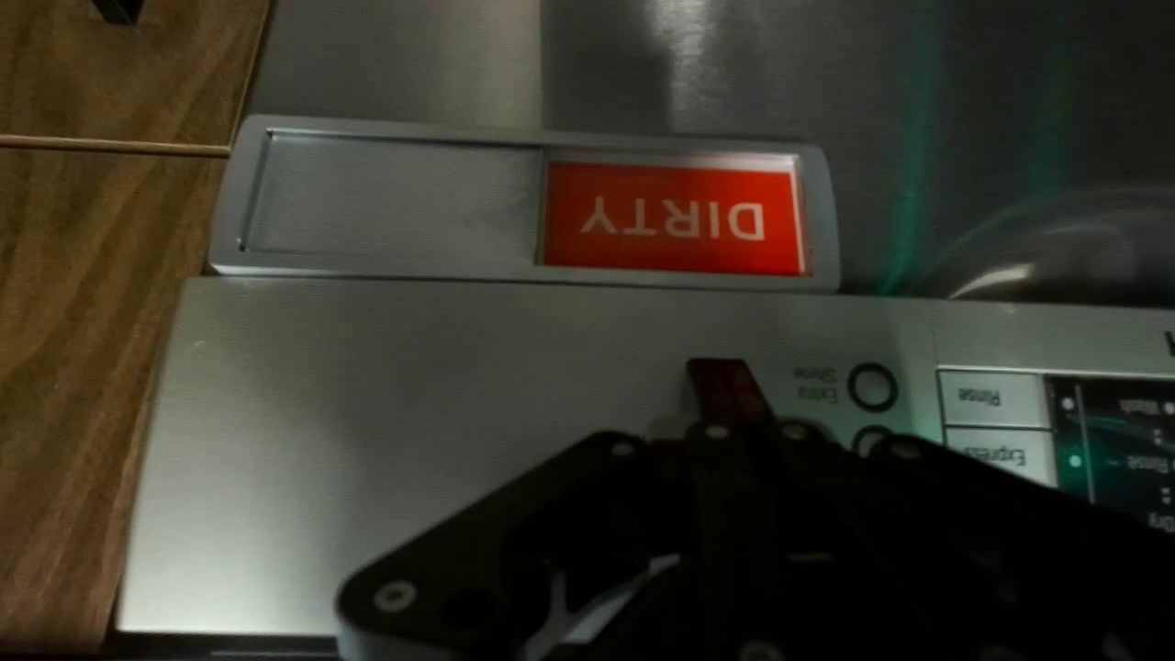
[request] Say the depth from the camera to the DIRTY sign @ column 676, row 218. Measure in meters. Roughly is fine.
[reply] From the viewpoint of this photo, the DIRTY sign @ column 676, row 218 is 0.20 meters away.
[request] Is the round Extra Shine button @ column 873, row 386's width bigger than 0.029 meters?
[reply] no
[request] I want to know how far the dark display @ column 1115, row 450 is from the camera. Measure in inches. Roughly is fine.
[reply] Looking through the camera, the dark display @ column 1115, row 450 is about 7 inches away.
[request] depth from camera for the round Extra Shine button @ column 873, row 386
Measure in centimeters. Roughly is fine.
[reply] In camera coordinates, the round Extra Shine button @ column 873, row 386 has a depth of 18 centimeters.
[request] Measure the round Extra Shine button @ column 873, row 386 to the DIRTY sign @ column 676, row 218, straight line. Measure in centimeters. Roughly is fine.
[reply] In the real scene, the round Extra Shine button @ column 873, row 386 and the DIRTY sign @ column 676, row 218 are separated by 7 centimeters, point to point.
